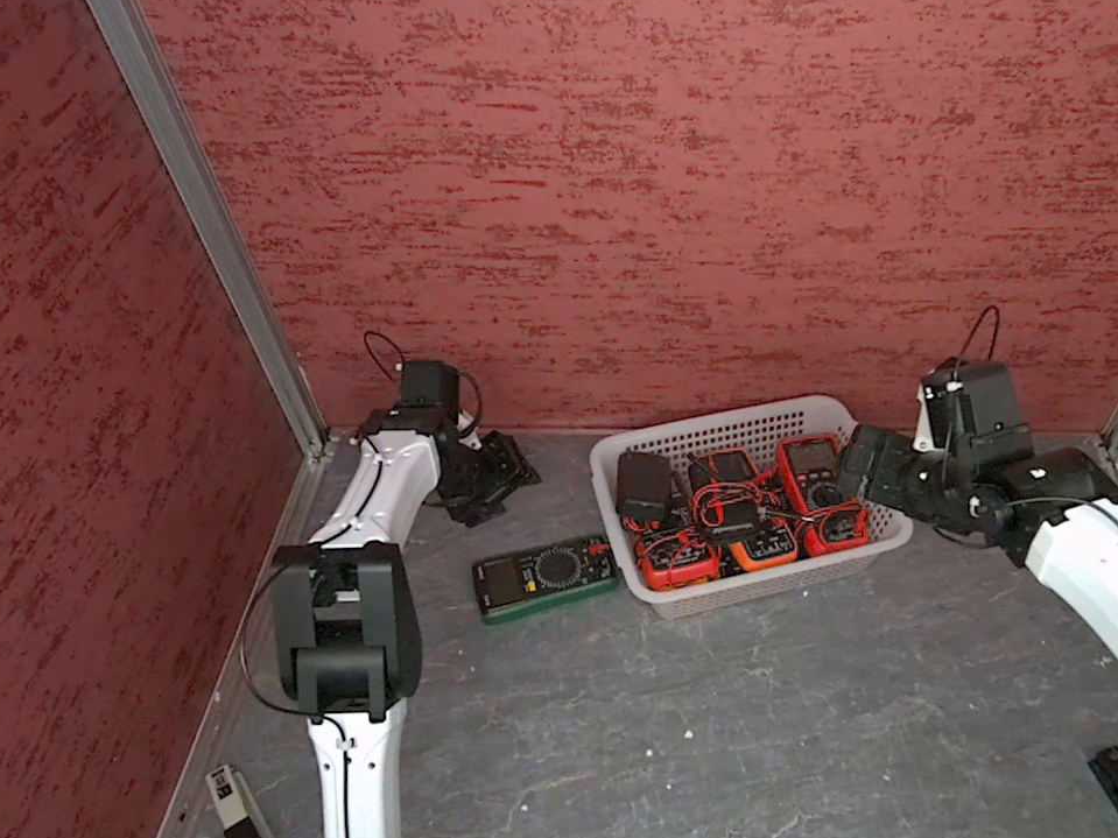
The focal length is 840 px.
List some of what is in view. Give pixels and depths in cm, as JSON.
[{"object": "red multimeter", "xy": [673, 556], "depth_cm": 98.1}, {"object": "small black multimeter", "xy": [726, 491], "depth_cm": 96.9}, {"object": "black small device", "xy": [641, 484], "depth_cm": 106.1}, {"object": "red clamp meter", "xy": [834, 515], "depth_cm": 101.5}]
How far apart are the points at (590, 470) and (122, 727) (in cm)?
56.2
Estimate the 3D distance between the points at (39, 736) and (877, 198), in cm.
99.9
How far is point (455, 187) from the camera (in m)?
0.966
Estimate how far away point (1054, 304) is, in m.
1.098
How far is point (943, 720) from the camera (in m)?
0.956
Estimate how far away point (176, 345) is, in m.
0.942
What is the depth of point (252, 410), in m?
1.116
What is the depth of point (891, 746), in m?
0.935
